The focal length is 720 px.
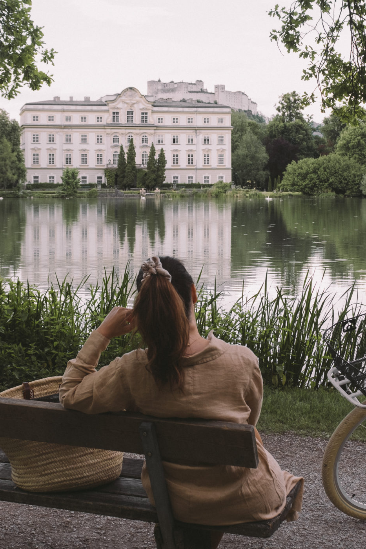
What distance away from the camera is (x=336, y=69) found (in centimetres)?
703

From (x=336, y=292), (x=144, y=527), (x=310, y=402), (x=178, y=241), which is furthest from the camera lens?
(x=178, y=241)

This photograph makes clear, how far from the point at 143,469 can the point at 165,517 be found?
192 millimetres

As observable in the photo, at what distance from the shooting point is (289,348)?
615 cm

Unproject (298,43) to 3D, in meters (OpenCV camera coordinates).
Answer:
(1.17, -2.34, 7.18)

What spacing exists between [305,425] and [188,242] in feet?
64.4

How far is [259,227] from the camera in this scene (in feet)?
100

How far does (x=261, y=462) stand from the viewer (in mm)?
2239

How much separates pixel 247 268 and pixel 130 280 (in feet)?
17.2

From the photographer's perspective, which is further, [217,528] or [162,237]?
[162,237]

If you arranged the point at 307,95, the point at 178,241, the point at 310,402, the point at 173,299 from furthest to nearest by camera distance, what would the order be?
the point at 178,241
the point at 307,95
the point at 310,402
the point at 173,299

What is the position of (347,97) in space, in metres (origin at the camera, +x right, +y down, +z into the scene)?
(1.64, -1.77, 7.13)

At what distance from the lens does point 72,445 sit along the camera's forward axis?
6.90ft

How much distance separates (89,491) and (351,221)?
31810 millimetres

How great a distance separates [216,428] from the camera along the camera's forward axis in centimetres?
194

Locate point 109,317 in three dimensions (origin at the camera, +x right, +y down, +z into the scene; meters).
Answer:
(-0.22, 0.12, 2.10)

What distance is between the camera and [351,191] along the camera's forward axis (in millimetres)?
68232

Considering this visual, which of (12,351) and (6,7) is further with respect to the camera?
(6,7)

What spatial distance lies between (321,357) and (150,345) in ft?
14.3

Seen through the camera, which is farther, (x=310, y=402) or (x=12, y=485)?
(x=310, y=402)

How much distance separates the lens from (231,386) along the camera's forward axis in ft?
6.80

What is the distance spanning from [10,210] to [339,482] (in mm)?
44741

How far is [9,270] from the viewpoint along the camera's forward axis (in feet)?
52.5
